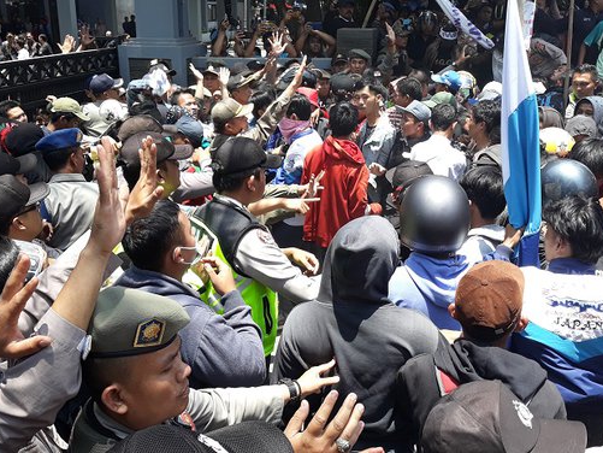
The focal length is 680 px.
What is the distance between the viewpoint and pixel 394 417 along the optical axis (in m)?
2.46

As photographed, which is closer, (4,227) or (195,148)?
(4,227)

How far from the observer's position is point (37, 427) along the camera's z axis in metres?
1.58

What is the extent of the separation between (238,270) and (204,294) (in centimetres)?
27

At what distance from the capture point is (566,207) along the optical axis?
3010 millimetres

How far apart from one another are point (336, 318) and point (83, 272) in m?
1.09

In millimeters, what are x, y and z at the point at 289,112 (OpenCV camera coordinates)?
(-108, -1019, 6069)

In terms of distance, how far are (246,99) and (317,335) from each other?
5068 mm

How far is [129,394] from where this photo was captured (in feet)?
5.71

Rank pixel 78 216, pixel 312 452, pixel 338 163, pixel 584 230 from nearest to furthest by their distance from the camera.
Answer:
pixel 312 452
pixel 584 230
pixel 78 216
pixel 338 163

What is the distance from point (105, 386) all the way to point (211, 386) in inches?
22.9

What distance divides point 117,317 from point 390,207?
14.4 ft

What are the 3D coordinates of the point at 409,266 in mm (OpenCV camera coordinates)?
(485, 181, 3042)

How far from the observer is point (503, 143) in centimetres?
370

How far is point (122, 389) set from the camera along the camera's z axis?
1.74 m

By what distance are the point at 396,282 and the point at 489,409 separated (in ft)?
4.15

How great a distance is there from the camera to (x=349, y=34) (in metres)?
12.5

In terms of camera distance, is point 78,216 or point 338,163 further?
point 338,163

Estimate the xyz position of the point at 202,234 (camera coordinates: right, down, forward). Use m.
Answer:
(-0.43, 0.03, 2.95)

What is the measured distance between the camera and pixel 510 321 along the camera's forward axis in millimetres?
2313

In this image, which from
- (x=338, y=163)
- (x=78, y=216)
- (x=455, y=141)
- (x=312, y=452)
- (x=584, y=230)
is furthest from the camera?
(x=455, y=141)

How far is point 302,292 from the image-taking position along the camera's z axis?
10.0 ft

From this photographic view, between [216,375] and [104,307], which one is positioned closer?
[104,307]
